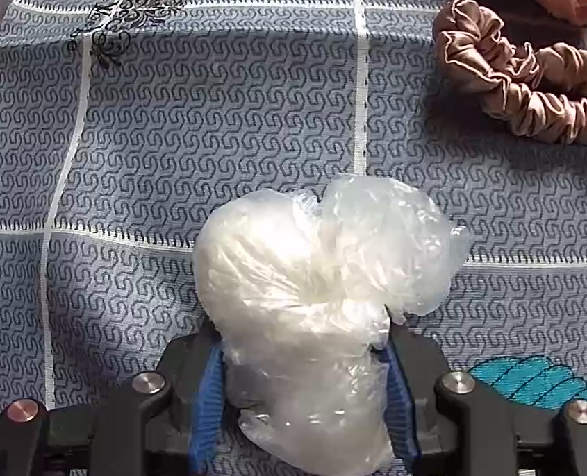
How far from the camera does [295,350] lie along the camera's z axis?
0.098 m

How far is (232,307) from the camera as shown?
0.100 meters

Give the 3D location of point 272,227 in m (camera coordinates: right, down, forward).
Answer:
(-0.005, -0.002, 0.104)

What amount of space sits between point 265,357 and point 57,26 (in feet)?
0.527

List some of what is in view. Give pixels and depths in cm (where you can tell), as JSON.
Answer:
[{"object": "brown scrunchie", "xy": [541, 80], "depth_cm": 12.4}, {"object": "crumpled clear plastic bag", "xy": [317, 281]}]

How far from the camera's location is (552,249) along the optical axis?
121 mm

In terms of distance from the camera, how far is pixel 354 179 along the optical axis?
11.5cm

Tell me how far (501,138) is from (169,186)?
0.370 ft

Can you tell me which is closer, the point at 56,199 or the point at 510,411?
the point at 510,411

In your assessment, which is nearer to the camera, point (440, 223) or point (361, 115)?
point (440, 223)

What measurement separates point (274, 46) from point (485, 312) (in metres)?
0.114

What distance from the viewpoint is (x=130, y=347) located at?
0.402 ft

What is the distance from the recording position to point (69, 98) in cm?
14.4

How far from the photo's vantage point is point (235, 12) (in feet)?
0.493

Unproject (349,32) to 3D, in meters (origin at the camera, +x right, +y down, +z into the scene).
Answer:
(0.020, -0.072, 0.138)

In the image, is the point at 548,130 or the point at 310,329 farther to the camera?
the point at 548,130

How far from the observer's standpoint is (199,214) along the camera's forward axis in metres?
0.131

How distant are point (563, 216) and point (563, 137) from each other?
0.089ft
